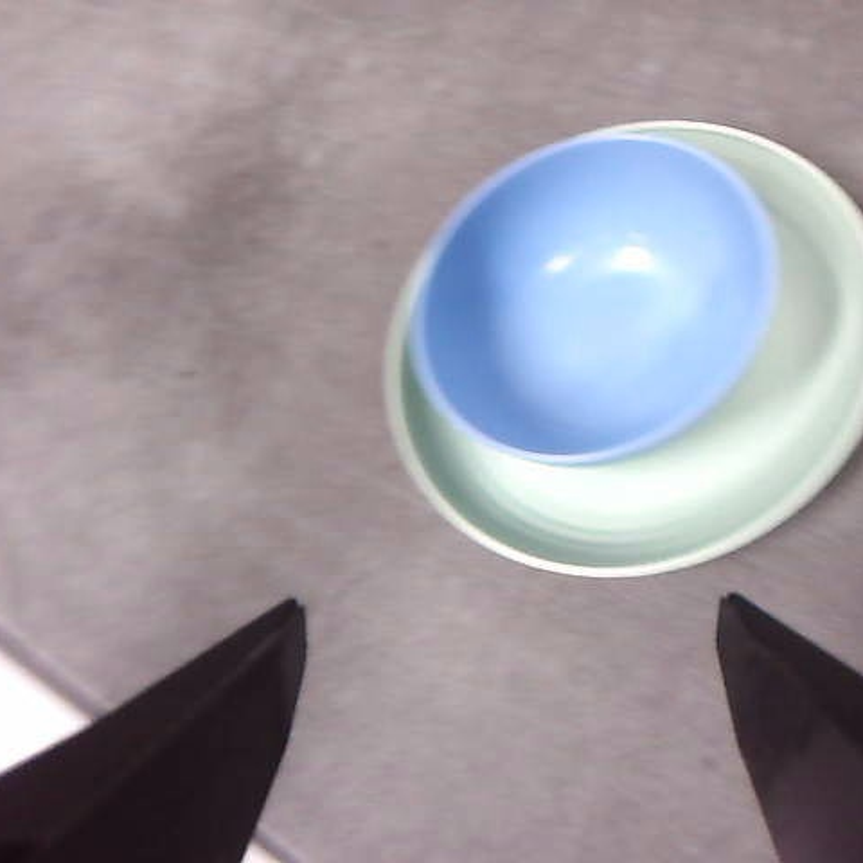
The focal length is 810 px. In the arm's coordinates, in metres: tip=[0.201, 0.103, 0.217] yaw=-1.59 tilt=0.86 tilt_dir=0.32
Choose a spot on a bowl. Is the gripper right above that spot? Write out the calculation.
Bowl: at (596, 297)
Going straight down, the gripper lands at: (703, 726)
Error right in the picture ≈ -0.032 m
Error up in the picture ≈ 0.183 m
Picture right, in the arm's axes = (cos(yaw), sin(yaw)) = (cos(-1.59), sin(-1.59)) = (-0.019, -1.000)
Picture up, in the arm's axes = (-sin(yaw), cos(yaw)) = (1.000, -0.019)
Move = error right * picture right + error up * picture up = -0.032 * (-0.019, -1.000) + 0.183 * (1.000, -0.019) = (0.184, 0.029) m
Target = tip + move = (0.201, 0.103) + (0.184, 0.029) = (0.385, 0.132) m
Length of the move = sqrt(0.184^2 + 0.029^2) = 0.186 m
Lined up (within 0.02 m)? 0.186 >= 0.02, so no
